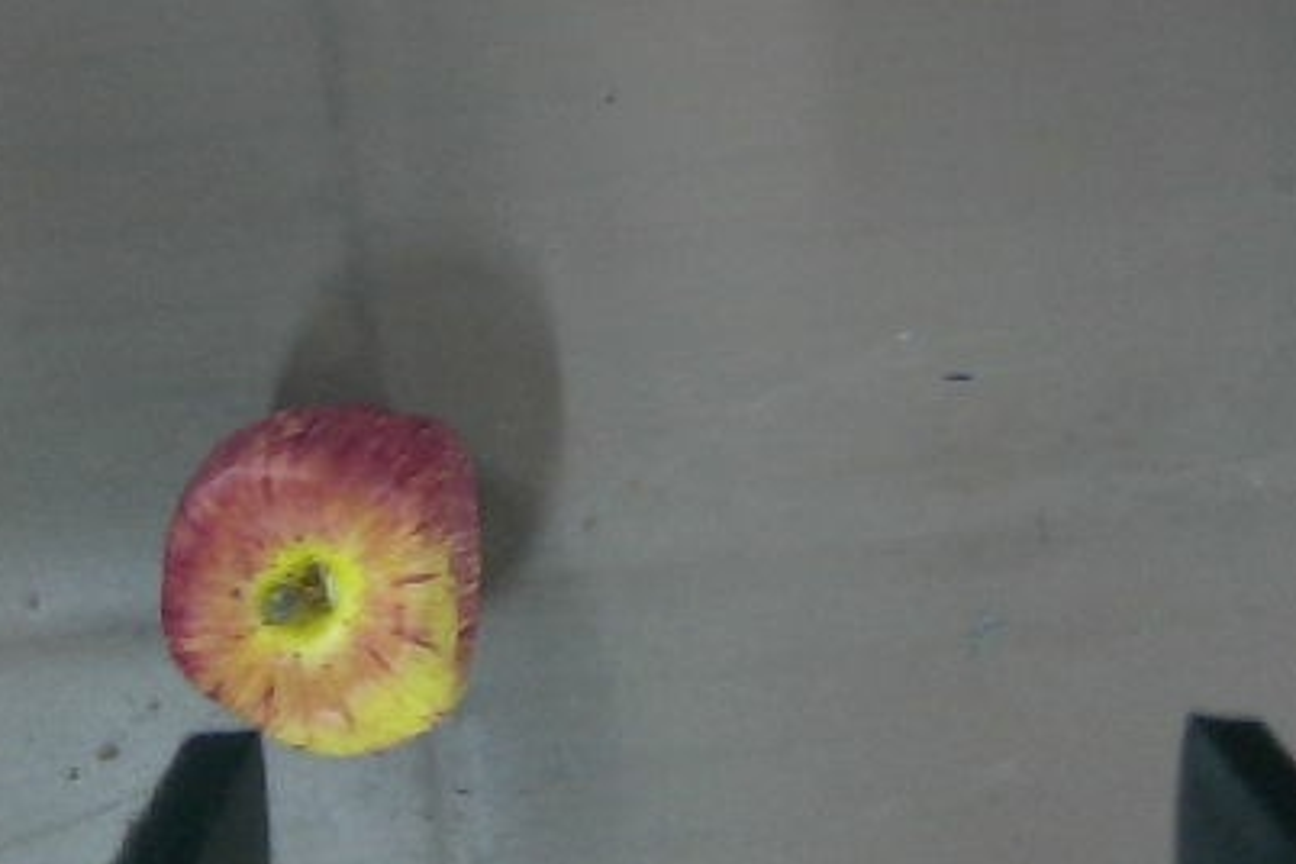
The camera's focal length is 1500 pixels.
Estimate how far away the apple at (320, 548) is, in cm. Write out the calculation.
Real size ~ 6.7 cm
Edge pixels: (320, 407), (320, 752)
Size in the image = 752 - 407 = 345 px
Depth = focal length * real size / size in the image = 1500 * 6.7 / 345 = 29.1 cm
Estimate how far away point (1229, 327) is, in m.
0.346
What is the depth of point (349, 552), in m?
0.289
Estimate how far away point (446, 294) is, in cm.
34.7
